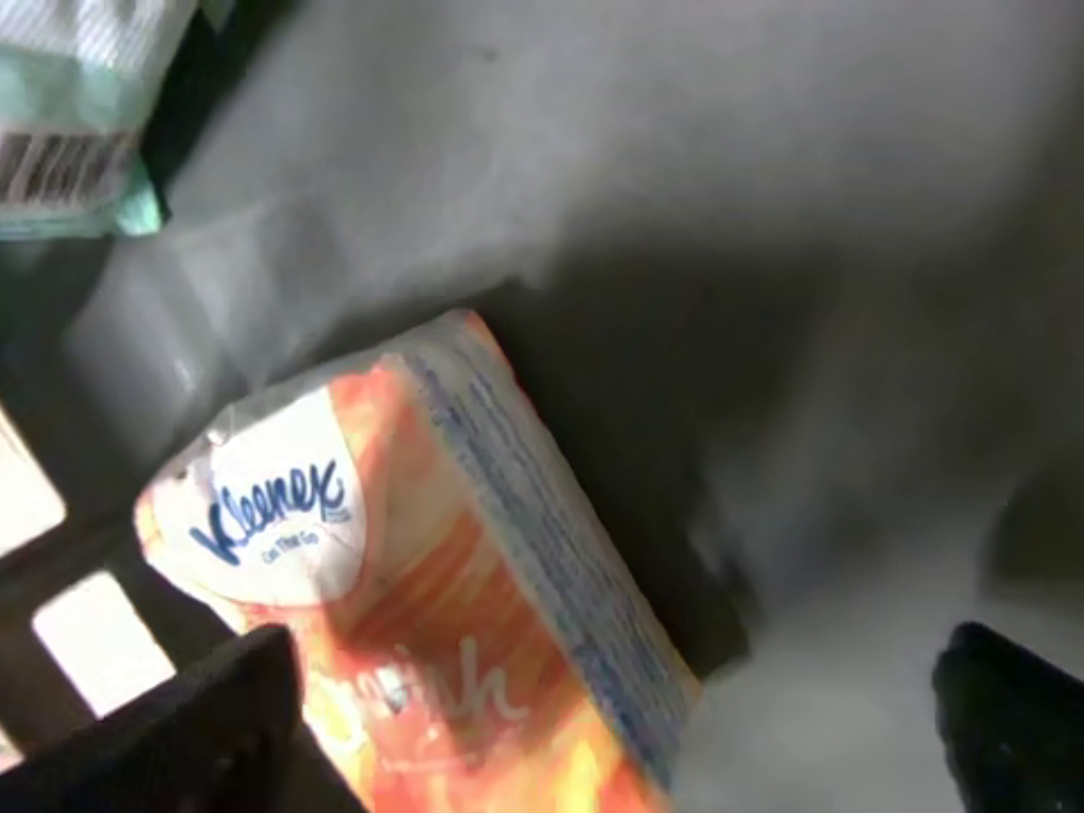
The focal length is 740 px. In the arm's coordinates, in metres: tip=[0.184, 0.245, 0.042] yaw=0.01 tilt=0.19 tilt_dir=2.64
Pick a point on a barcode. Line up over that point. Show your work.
Barcode: at (64, 170)
Spot straight below the gripper: (612, 653)
Error right in the picture ≈ -0.067 m
Error up in the picture ≈ 0.061 m
Picture right, in the arm's axes = (cos(yaw), sin(yaw)) = (cos(0.01), sin(0.01)) = (1.000, 0.010)
Picture up, in the arm's axes = (-sin(yaw), cos(yaw)) = (-0.010, 1.000)
Move = error right × picture right + error up × picture up = -0.067 × (1.000, 0.010) + 0.061 × (-0.010, 1.000) = (-0.068, 0.060) m
New position = tip + move = (0.184, 0.245) + (-0.068, 0.060) = (0.116, 0.305) m
Length of the move = √((-0.068)² + 0.060²) = 0.091 m
Lined up to begin with (within 0.02 m)? 0.091 ≥ 0.02, so no
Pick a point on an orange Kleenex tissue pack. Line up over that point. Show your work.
Orange Kleenex tissue pack: at (407, 610)
Spot straight below the gripper: (612, 653)
Error right in the picture ≈ -0.026 m
Error up in the picture ≈ 0.008 m
Picture right, in the arm's axes = (cos(yaw), sin(yaw)) = (cos(0.01), sin(0.01)) = (1.000, 0.010)
Picture up, in the arm's axes = (-sin(yaw), cos(yaw)) = (-0.010, 1.000)
Move = error right × picture right + error up × picture up = -0.026 × (1.000, 0.010) + 0.008 × (-0.010, 1.000) = (-0.026, 0.008) m
New position = tip + move = (0.184, 0.245) + (-0.026, 0.008) = (0.158, 0.253) m
Length of the move = √((-0.026)² + 0.008²) = 0.027 m
Lined up to begin with (within 0.02 m)? 0.027 ≥ 0.02, so no
